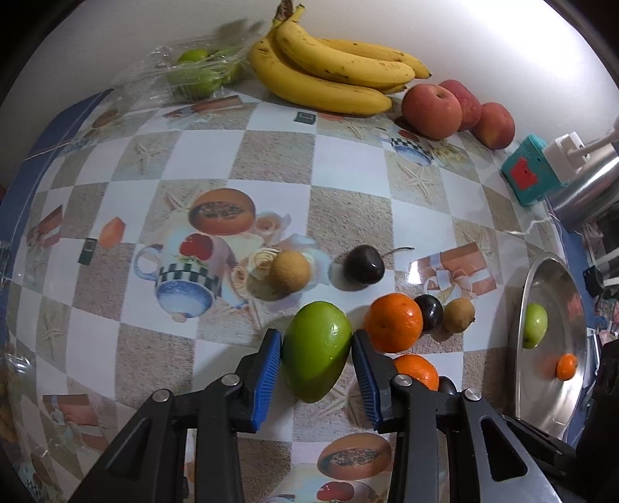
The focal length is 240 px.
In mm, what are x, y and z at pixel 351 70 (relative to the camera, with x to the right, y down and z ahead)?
(38, -203, 173)

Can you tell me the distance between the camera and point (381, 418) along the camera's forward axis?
0.065m

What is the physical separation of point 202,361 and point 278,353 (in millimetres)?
59

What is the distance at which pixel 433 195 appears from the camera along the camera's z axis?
19.8 centimetres

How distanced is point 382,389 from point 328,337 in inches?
1.73

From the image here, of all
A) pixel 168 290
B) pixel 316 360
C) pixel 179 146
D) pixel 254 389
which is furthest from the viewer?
pixel 179 146

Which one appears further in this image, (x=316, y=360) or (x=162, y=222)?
(x=162, y=222)

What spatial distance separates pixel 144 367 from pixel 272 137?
215 mm

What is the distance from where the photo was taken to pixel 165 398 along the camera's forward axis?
63 millimetres

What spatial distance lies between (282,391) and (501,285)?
22.2 cm

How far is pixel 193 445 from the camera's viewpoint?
114mm

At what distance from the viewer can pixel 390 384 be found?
7.8 cm

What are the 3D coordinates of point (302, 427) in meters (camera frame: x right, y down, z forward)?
(-0.007, 0.100, 0.130)

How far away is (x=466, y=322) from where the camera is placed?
0.143 meters

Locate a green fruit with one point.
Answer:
(316,350)

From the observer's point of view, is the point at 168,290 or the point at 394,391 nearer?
the point at 394,391

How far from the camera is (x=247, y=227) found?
0.541 ft

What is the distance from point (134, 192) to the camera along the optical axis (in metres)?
0.159

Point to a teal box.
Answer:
(528, 174)

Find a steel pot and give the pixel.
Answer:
(584, 186)
